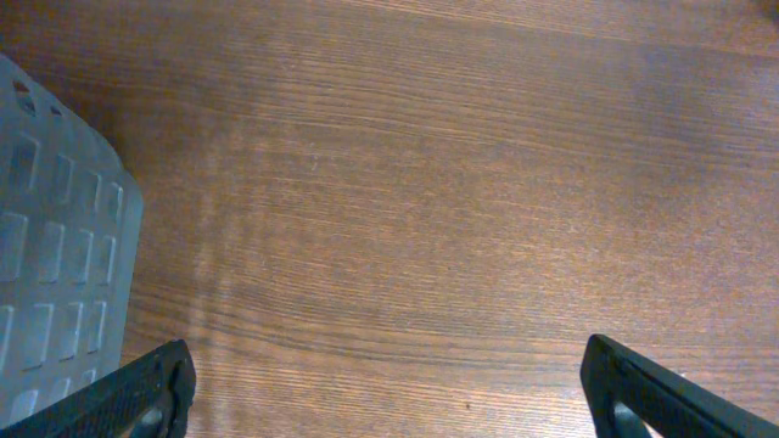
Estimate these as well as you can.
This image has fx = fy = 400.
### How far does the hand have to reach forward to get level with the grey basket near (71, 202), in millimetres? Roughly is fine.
112

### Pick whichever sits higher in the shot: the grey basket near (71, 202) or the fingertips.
the grey basket near (71, 202)

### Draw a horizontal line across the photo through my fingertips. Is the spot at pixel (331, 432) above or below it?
below

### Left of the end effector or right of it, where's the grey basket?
left

